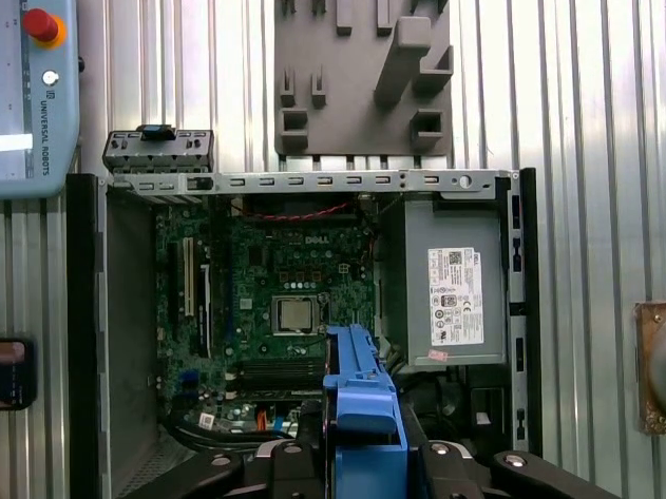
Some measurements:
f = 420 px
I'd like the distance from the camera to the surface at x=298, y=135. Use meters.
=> ~0.445 m
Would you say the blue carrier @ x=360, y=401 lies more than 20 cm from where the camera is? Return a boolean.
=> False
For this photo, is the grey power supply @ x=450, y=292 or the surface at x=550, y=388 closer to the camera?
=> The grey power supply @ x=450, y=292
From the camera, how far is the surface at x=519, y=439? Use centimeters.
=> ~32.0 cm
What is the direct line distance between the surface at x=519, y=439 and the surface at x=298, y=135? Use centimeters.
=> ~34.8 cm
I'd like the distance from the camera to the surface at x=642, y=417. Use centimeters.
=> ~49.5 cm
